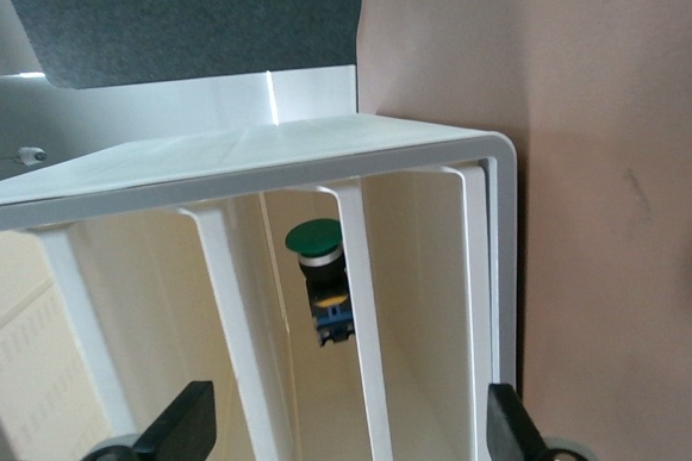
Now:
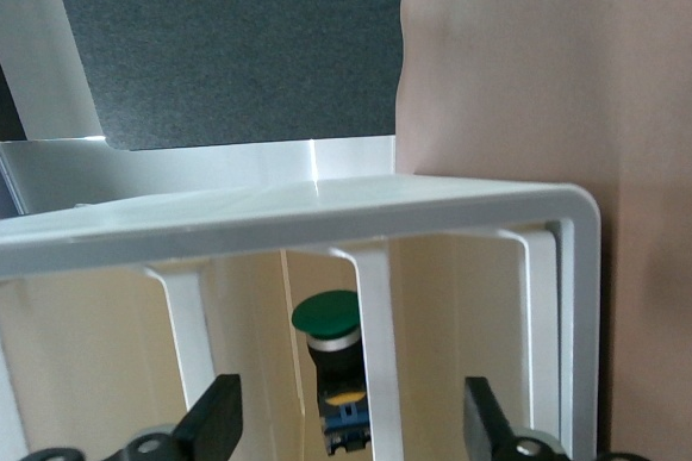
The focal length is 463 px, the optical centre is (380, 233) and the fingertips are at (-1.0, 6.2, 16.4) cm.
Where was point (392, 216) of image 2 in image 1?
[364, 160]
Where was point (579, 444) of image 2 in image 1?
[503, 344]
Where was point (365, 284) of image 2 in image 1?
[345, 213]
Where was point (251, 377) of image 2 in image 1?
[255, 290]
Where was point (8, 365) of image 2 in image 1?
[85, 283]
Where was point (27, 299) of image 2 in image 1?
[87, 235]
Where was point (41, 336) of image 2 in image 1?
[97, 263]
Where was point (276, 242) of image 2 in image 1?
[278, 183]
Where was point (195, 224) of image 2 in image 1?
[217, 173]
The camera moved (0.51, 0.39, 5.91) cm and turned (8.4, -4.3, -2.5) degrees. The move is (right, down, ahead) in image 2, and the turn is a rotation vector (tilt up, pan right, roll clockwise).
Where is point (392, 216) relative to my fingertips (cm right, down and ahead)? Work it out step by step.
In image 1: (364, 160)
Lens distortion: small
With the camera's turn undone = (364, 160) rotated by (-8.4, 4.3, 2.5) degrees = (400, 229)
Shift in y = 229 - 216 = 13 px
Pixels from centre = 229 - 233 = -4 px
Depth = (focal length * move down - pixels from centre * move ahead) / shift = (463 * 0.39 - (-4) * 5.91) / 13 = (180.57 - (-23.64)) / 13 = 204.21 / 13 = 15.7 cm
Right of the camera = (x - centre x) * depth / focal length = (392 - 380) * 15.7 / 463 = 0.4 cm
Down from the camera = (y - centre y) * depth / focal length = (216 - 233) * 15.7 / 463 = -0.6 cm
Offset = (right, down, depth) - fingertips = (0.4, -0.6, 15.7) - (-1.0, 6.2, 16.4) = (1.4, -6.8, -0.7) cm
Between the fingers? no
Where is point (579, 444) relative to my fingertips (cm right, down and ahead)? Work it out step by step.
In image 1: (503, 344)
Lens distortion: small
With the camera's turn undone = (503, 344) rotated by (-8.4, 4.3, 2.5) degrees = (541, 429)
Shift in x = 541 - 579 = -38 px
Pixels from centre = 541 - 380 = 161 px
Depth = (focal length * move right - pixels from centre * move ahead) / shift = (463 * 0.51 - 161 * 5.91) / (-38) = (236.13 - 951.51) / (-38) = -715.38 / (-38) = 18.8 cm
Right of the camera: about 8.2 cm
Down from the camera: about 8.7 cm
Offset = (right, down, depth) - fingertips = (8.2, 8.7, 18.8) - (-1.0, 6.2, 16.4) = (9.2, 2.5, 2.4) cm
Between the fingers? no
